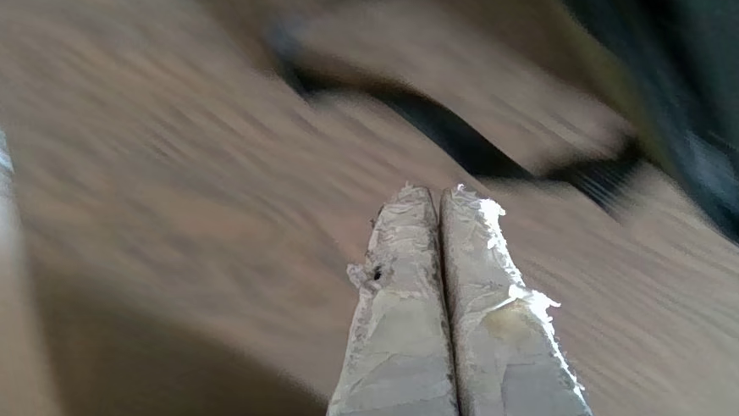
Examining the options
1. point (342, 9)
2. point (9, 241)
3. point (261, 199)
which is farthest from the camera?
point (9, 241)

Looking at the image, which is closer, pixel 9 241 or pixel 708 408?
pixel 708 408

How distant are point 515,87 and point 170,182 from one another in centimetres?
28.0

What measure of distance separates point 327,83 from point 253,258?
0.541 feet

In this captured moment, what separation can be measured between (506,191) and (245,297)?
0.25m

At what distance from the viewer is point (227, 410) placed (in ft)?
1.81

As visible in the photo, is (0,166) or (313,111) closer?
(313,111)

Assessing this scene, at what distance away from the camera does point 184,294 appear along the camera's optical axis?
0.50m

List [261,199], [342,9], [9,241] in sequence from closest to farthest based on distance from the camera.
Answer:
[342,9], [261,199], [9,241]

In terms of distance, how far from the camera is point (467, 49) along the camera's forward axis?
1.175 feet

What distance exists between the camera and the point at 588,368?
0.43m

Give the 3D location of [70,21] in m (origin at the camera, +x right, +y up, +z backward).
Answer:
(-0.221, 0.137, -0.420)

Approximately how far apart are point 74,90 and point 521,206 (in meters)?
0.35

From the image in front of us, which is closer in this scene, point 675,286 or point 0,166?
point 675,286

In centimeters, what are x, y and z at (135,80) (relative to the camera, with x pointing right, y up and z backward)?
(-17.6, 9.5, -42.5)

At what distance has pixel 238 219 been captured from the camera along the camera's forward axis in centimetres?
45.3

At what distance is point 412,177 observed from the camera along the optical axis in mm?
401

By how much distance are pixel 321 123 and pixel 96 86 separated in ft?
0.60

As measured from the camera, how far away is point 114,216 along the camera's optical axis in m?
0.48

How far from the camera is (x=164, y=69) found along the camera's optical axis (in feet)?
1.36

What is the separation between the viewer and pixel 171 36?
40.4 cm

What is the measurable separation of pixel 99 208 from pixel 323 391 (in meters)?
0.26

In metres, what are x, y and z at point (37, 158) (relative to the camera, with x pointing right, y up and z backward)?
(-0.282, 0.041, -0.477)
